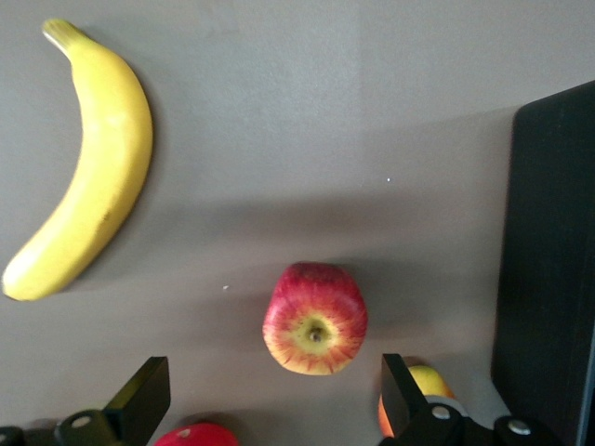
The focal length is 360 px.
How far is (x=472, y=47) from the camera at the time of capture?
0.236 metres

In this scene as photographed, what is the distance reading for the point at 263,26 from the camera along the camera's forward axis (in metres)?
0.234

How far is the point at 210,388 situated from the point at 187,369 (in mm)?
25

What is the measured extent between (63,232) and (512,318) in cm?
30.7

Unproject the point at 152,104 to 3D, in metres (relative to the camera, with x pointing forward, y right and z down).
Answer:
(0.245, -0.101, -0.084)

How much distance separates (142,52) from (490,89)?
0.771 feet

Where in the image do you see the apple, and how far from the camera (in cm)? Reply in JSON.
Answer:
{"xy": [315, 318], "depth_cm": 21.6}

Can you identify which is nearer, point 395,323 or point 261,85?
point 261,85

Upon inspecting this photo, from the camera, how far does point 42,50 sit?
9.38 inches

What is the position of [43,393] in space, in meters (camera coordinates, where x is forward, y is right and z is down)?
(0.294, -0.212, 0.137)

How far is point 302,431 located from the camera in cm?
30.1

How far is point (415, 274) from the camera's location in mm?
271

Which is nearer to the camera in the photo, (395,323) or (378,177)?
(378,177)

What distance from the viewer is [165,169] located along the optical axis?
0.834ft

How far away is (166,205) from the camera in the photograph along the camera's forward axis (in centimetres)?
26.0

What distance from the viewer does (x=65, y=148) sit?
0.826ft

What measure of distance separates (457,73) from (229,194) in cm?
17.7

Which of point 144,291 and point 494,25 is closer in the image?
point 494,25
